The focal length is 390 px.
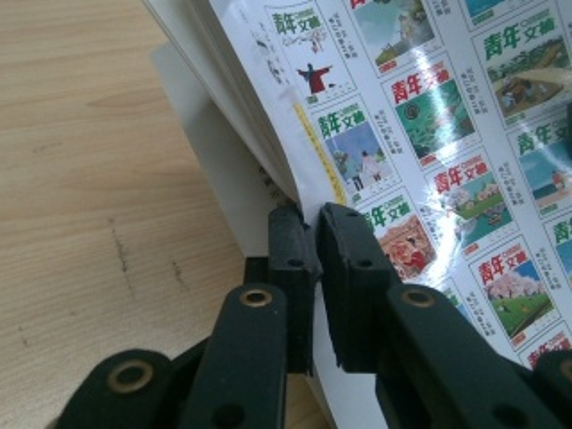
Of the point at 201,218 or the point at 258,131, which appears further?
the point at 201,218

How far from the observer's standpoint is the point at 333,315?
0.280 ft

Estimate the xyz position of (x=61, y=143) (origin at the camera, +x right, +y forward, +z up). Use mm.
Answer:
(-118, 199, 37)

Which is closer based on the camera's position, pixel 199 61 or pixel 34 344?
pixel 199 61

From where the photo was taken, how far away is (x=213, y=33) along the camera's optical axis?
98 millimetres

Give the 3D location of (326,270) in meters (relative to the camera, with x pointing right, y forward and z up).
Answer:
(0.009, 0.093, -0.013)

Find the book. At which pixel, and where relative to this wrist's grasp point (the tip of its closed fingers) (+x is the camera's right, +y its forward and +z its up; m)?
[413, 131], offset (0.040, 0.025, 0.037)

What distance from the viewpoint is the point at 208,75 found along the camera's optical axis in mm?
101

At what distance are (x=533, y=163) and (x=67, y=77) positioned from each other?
0.805 feet

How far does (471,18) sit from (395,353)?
13.2 cm

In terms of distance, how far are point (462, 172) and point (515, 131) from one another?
0.108 ft

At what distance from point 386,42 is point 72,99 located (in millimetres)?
179

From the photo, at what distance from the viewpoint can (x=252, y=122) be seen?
0.106 meters

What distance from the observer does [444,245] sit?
0.133 meters

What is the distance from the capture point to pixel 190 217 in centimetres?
19.3

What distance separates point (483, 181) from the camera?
0.466 feet

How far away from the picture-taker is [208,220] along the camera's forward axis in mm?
194
